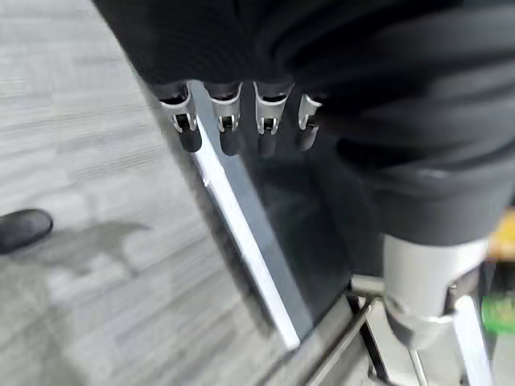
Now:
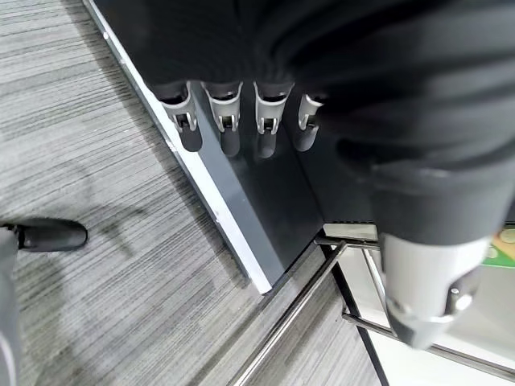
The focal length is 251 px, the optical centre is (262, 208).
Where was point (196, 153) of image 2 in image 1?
[237, 204]
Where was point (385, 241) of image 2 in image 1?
on the gripper
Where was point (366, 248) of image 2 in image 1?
hidden
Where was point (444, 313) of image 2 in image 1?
on the gripper
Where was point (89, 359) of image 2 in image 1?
out of view
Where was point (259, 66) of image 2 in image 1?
on the gripper
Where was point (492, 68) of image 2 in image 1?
on the gripper
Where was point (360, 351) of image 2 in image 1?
out of view
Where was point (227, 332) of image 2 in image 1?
out of view
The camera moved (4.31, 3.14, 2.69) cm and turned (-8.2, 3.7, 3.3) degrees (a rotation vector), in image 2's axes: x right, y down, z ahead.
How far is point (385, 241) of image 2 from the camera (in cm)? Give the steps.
Match in image 1: it moves with the camera, so can't triangulate
Estimated depth ≈ 6.0 cm
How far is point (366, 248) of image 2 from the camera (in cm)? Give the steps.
Match in image 1: hidden, so can't triangulate
Estimated depth ≈ 79.7 cm
